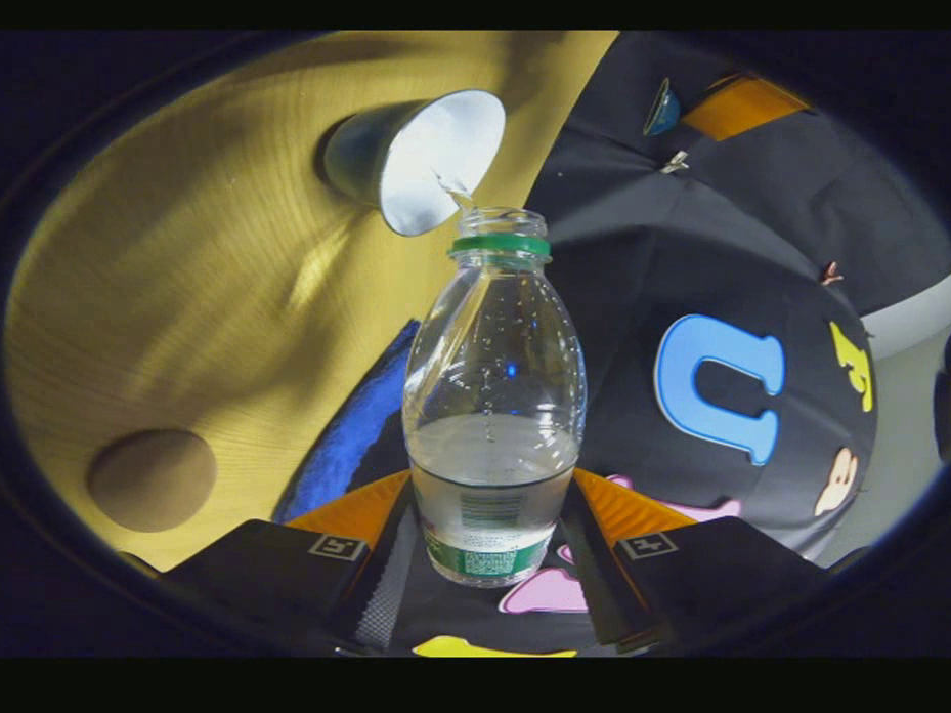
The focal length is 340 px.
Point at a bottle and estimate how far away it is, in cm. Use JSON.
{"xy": [493, 404], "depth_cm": 9.7}
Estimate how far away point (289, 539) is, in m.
0.072
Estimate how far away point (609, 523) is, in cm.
9.4
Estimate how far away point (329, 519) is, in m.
0.096
